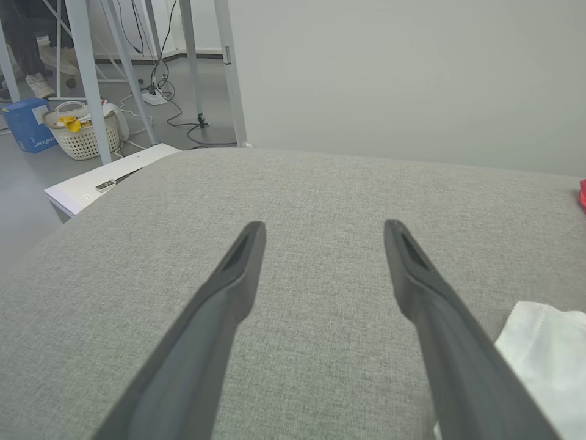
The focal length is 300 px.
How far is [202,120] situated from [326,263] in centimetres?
129.9

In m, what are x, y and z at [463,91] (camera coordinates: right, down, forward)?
(0.289, -0.219, 0.477)

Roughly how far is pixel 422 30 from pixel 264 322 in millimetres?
497

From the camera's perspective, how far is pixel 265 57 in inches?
21.63

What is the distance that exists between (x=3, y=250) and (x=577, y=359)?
1.09 metres

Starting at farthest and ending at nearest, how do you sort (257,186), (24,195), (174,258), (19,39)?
1. (19,39)
2. (24,195)
3. (257,186)
4. (174,258)

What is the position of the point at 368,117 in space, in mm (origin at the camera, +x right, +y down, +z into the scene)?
(145, -197, 555)

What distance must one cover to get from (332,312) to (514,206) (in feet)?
0.70

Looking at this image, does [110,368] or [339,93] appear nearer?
[110,368]

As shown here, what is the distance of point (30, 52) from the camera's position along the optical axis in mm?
1636

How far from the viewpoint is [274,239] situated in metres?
0.25

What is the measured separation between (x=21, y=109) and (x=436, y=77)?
4.563 feet

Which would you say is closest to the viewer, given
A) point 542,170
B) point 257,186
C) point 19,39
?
point 257,186

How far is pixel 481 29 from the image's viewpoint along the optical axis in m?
0.42

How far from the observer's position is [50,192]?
67.5 centimetres

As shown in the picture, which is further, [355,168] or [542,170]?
[542,170]

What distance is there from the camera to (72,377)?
17.3 cm

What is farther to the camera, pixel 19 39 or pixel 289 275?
pixel 19 39

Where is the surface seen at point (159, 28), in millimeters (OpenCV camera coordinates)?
(-934, -1337, 2061)

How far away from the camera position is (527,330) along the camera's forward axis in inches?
6.77

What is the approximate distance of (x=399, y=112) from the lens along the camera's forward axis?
531mm

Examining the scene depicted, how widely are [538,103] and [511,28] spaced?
0.13 meters

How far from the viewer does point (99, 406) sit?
0.528 ft
